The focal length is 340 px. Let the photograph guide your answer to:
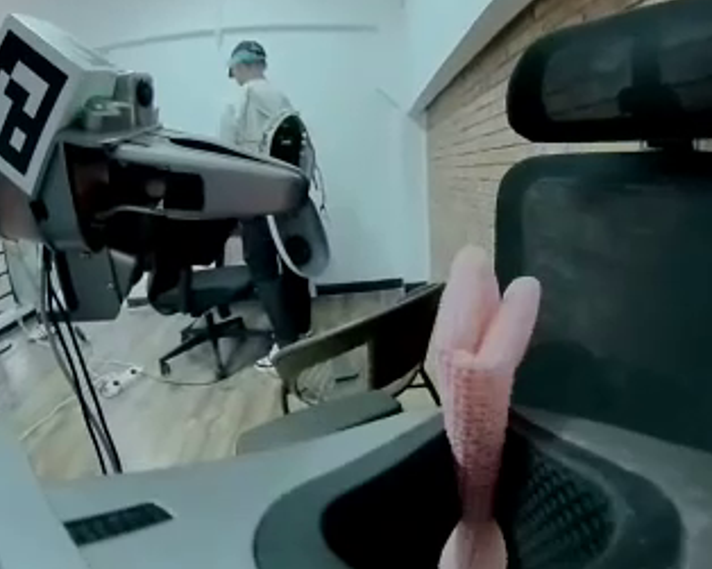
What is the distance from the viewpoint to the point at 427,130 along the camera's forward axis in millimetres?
2438

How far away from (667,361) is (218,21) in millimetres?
3565

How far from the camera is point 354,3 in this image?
2.364m

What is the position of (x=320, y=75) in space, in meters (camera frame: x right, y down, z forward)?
(-0.378, -1.676, 2.589)

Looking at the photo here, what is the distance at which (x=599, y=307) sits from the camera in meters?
0.407

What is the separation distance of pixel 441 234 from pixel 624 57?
205.5 cm

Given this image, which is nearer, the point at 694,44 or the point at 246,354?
the point at 694,44

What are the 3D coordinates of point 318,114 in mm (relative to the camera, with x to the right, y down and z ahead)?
(-367, -1368, 2687)

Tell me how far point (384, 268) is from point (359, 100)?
144.9cm

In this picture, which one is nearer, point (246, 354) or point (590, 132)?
point (590, 132)

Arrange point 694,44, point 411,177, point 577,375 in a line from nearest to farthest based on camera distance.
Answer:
1. point 694,44
2. point 577,375
3. point 411,177

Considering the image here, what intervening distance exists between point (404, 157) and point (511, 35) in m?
1.890

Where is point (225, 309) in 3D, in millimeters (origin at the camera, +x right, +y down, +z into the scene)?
(-809, 161, 2220)

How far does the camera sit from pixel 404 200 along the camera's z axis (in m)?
2.833

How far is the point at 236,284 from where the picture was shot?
6.677ft

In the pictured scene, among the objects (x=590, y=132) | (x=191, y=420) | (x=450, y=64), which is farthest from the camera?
(x=191, y=420)

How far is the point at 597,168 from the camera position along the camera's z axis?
0.395 metres

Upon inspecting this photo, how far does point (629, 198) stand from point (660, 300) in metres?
0.152

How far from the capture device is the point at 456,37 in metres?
0.997

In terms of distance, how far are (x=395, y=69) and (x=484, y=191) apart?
184.3cm

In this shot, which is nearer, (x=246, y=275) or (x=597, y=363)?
(x=597, y=363)

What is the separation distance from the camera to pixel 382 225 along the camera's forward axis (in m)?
2.930

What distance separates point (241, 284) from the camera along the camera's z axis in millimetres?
2047
